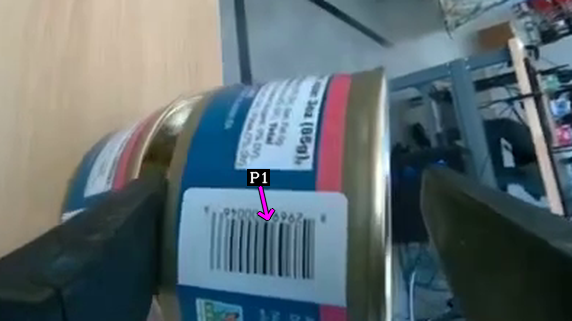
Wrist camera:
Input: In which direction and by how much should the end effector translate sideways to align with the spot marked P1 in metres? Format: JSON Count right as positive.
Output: {"right_m": -0.006}
